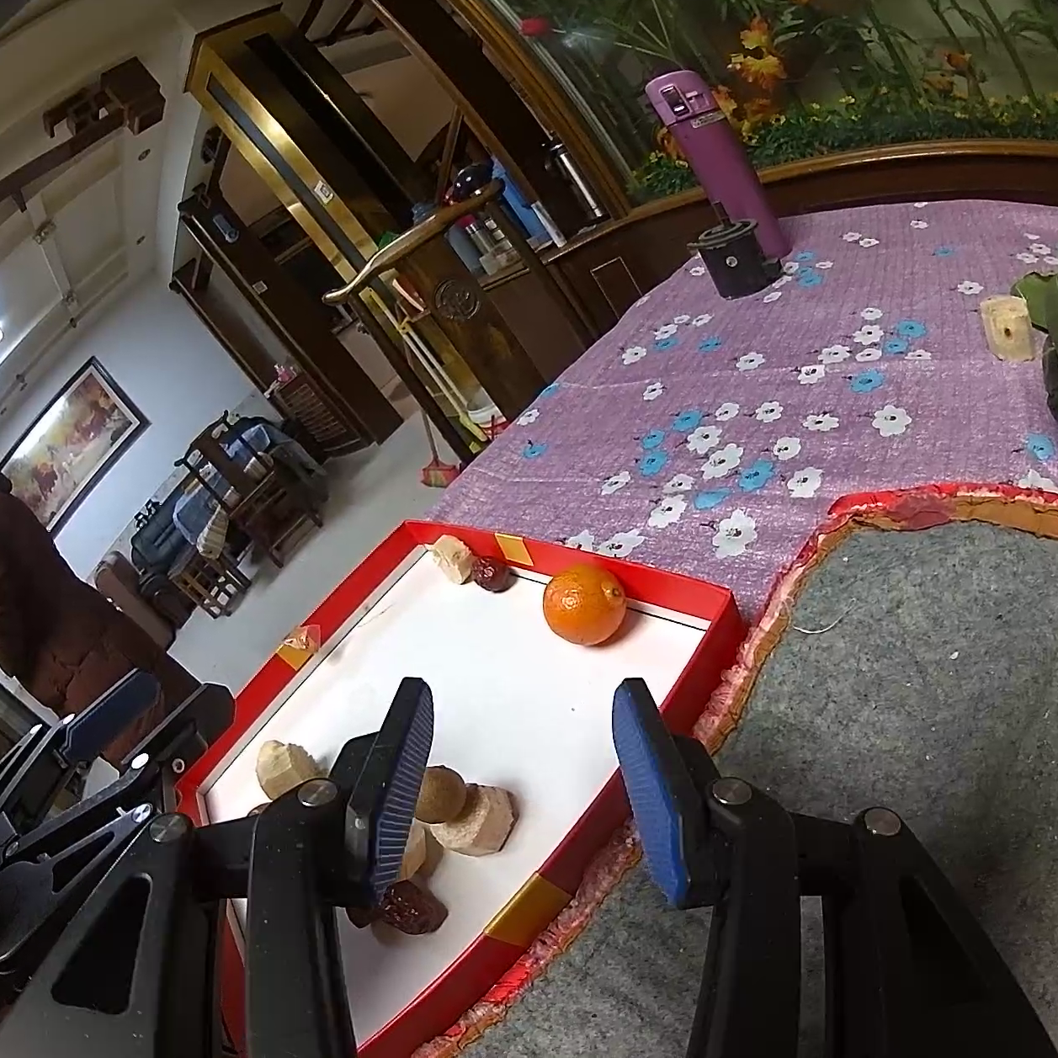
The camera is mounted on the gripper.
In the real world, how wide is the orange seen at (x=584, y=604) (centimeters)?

3.6 cm

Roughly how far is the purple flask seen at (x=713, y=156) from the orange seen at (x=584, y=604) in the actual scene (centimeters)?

48.1 cm

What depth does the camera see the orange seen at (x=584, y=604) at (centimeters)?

21.1 cm

